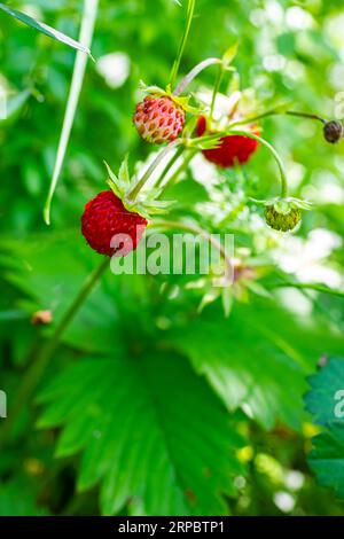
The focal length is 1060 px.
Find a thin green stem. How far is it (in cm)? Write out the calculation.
Position in the image: (258, 140)
Edge pixels: (200, 137), (286, 173)
Size in the image = √((286 − 200)² + (173 − 137)²) = 93 px
Physical size ≈ 1.8 cm
Distance from the camera = focal length × physical size ÷ size in the image = 1060 × 1.8 ÷ 93 = 20.5 cm
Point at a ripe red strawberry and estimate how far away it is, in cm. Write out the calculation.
Position in the image: (111, 225)
Edge pixels: (87, 202), (134, 249)
Size in the image = √((134 − 87)² + (249 − 202)²) = 66 px
Physical size ≈ 1.2 cm
Distance from the camera = focal length × physical size ÷ size in the image = 1060 × 1.2 ÷ 66 = 19.3 cm
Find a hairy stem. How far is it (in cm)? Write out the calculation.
Position in the image: (150, 170)
Edge pixels: (127, 200), (179, 139)
Size in the image = √((179 − 127)² + (200 − 139)²) = 80 px
Physical size ≈ 1.4 cm
Distance from the camera = focal length × physical size ÷ size in the image = 1060 × 1.4 ÷ 80 = 18.6 cm
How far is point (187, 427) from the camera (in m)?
0.26
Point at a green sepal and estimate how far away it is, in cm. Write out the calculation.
Position in the image: (142, 201)
Edge pixels: (104, 163), (161, 213)
Size in the image = √((161 − 104)² + (213 − 163)²) = 76 px
Physical size ≈ 1.3 cm
Distance from the camera = focal length × physical size ÷ size in the image = 1060 × 1.3 ÷ 76 = 18.1 cm
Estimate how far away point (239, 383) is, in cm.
25.9
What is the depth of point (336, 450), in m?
0.22
